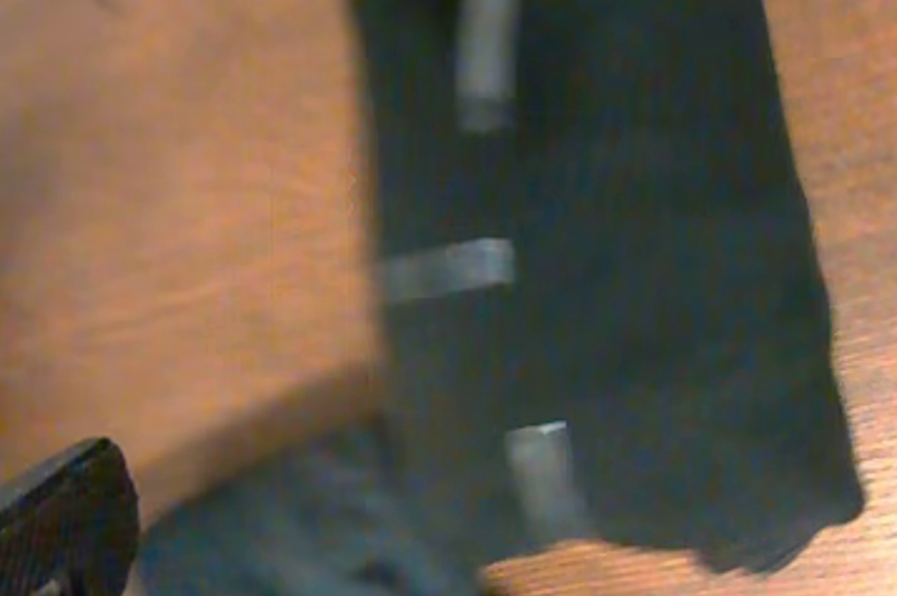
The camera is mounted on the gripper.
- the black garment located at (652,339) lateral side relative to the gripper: Right.
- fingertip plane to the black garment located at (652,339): 99 millimetres.
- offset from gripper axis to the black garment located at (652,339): 33 millimetres to the right, 50 millimetres down.
